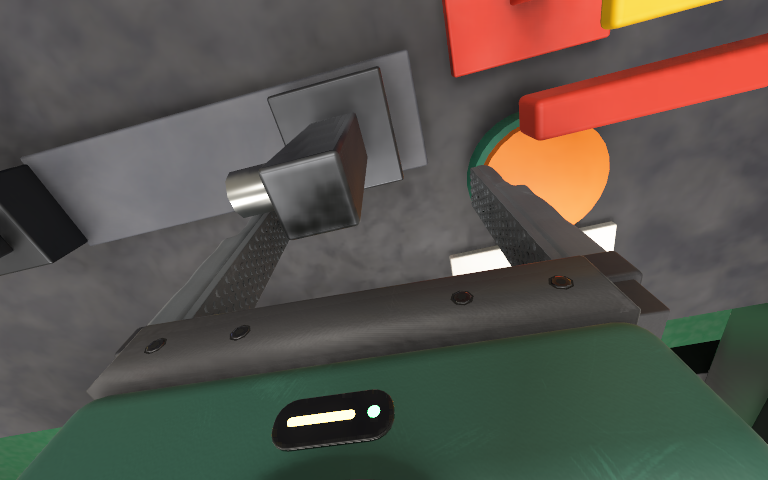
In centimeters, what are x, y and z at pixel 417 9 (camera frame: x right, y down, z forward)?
(2.2, -15.3, 21.2)

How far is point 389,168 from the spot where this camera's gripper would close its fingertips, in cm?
3.9

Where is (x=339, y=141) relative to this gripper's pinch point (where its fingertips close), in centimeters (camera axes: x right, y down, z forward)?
(-1.2, -1.8, -6.3)

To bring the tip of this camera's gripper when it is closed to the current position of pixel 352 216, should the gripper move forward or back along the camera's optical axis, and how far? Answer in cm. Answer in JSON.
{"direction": "back", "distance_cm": 6.5}

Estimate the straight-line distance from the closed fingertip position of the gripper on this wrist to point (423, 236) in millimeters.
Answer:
120

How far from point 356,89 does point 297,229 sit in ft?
0.35

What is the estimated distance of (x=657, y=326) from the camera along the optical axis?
0.07 metres

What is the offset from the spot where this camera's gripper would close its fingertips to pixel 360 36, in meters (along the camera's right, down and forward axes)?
(-0.011, -0.120, 0.034)

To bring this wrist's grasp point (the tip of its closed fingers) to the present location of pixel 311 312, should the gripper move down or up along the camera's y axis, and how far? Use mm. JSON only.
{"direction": "down", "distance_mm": 37}

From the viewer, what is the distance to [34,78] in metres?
0.23

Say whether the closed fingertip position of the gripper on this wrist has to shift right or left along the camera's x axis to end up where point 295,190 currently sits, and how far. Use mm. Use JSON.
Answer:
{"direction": "left", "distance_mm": 27}

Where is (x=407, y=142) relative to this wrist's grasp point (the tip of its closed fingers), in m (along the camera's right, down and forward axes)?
(0.023, -0.053, 0.054)

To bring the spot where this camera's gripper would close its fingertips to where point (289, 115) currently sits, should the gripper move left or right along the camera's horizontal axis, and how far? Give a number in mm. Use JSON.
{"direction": "left", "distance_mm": 52}

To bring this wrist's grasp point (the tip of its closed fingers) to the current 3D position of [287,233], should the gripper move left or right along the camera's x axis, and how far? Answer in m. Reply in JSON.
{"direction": "left", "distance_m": 0.032}

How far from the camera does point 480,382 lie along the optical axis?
0.05 meters

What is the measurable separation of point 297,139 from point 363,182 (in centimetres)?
3.7

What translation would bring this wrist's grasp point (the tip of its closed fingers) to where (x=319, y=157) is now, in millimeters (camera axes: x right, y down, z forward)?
(-17, -8, -75)

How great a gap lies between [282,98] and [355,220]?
0.11 m

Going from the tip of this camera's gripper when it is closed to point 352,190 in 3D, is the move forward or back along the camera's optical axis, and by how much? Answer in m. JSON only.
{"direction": "back", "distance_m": 0.064}

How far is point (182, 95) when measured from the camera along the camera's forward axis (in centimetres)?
23.5
